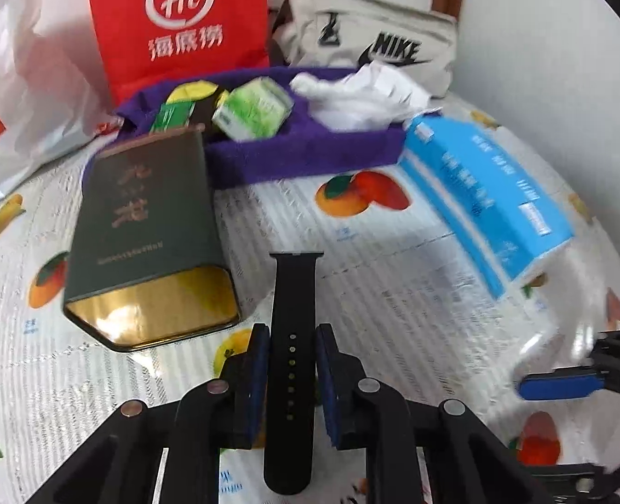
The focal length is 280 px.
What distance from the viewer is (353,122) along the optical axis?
9.83 inches

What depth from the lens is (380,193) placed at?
0.232 meters

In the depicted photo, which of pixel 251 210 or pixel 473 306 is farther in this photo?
pixel 251 210

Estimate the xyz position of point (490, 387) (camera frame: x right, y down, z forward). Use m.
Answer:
(0.113, 0.082, 0.134)

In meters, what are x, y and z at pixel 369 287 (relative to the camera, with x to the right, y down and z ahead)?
(0.037, 0.022, 0.174)

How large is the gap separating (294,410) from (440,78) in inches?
21.40

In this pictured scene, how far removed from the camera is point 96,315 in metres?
0.096

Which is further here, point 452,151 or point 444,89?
point 444,89

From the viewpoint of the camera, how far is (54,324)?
0.129m

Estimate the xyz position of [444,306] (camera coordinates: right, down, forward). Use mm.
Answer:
(89, 35, 169)

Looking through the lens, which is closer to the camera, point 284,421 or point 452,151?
point 284,421

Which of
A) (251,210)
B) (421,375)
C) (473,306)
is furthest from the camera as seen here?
(251,210)

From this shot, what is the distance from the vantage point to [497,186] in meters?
0.165

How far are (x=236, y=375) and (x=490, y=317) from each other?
172 mm

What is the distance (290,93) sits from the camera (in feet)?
1.116

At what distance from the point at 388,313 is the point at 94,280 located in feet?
0.514

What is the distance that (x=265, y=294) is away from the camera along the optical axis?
0.164 m

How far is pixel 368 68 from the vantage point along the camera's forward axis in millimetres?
321

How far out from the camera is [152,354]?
0.438 ft

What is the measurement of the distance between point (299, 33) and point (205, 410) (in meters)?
0.468

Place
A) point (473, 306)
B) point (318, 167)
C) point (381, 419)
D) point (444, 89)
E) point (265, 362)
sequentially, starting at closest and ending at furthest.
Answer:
point (381, 419)
point (265, 362)
point (473, 306)
point (318, 167)
point (444, 89)

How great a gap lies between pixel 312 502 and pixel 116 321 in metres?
0.127

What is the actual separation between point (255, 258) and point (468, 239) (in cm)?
15.9
